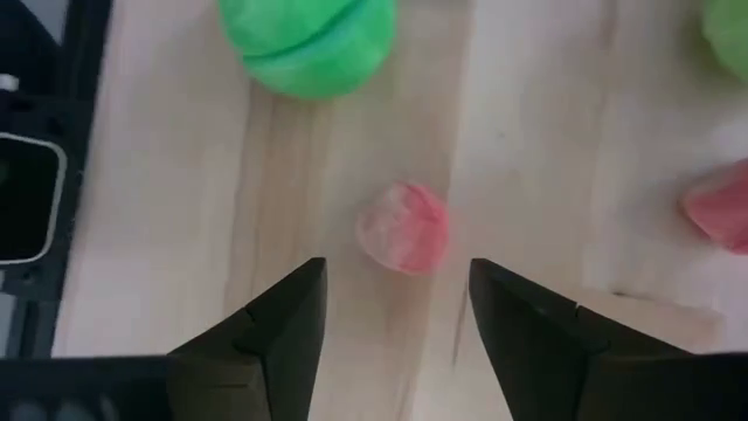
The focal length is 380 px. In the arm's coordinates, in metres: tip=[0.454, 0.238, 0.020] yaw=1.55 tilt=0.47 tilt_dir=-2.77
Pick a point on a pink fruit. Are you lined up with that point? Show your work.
Pink fruit: pixel (401, 226)
Where the gripper would land: (415, 271)
Gap right in the image ≈ -0.005 m
Gap up in the image ≈ 0.015 m
Image right, in the arm's axes = (cos(yaw), sin(yaw)) = (cos(1.55), sin(1.55)) = (0.021, 1.000)
Image up, in the arm's axes = (-sin(yaw), cos(yaw)) = (-1.000, 0.021)
Move = gap right × image right + gap up × image up = -0.005 × (0.021, 1.000) + 0.015 × (-1.000, 0.021) = (-0.015, -0.005) m
Goal = tip + move = (0.454, 0.238) + (-0.015, -0.005) = (0.439, 0.233) m
Length of the move = √((-0.015)² + (-0.005)²) = 0.016 m
Lined up (within 0.02 m)? 0.016 < 0.02, so yes
